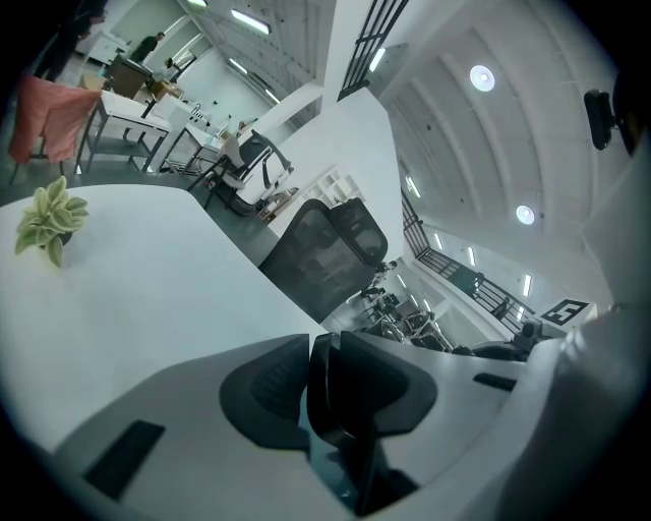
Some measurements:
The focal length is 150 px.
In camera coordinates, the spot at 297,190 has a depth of 315.1 cm.
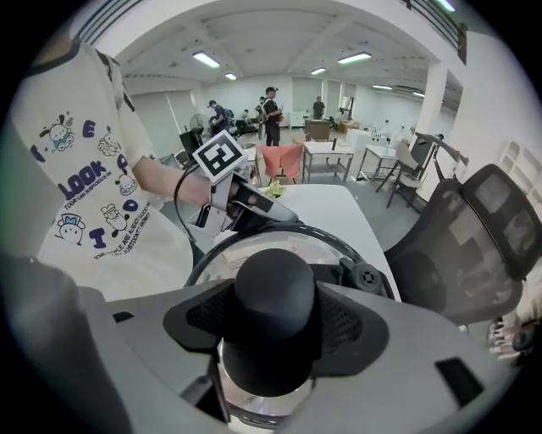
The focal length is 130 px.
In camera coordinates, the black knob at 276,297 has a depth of 7.1 cm.
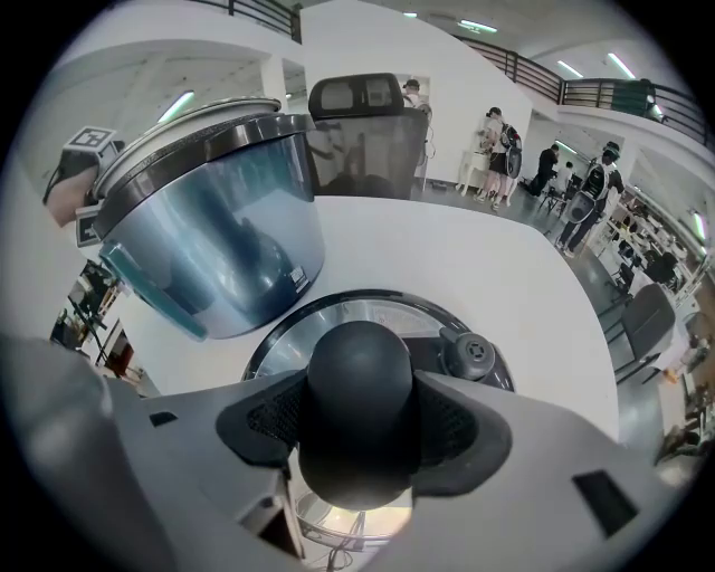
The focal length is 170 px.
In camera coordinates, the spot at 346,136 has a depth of 51.7 cm.
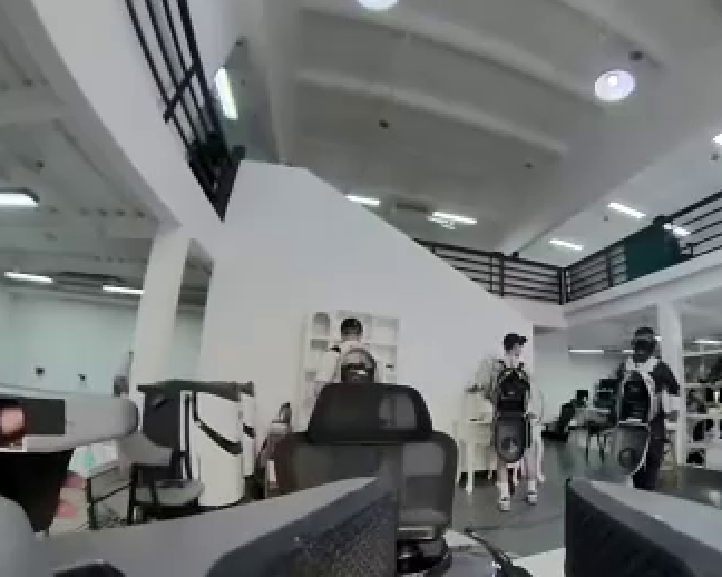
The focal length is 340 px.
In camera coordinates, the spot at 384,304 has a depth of 391.4 cm.
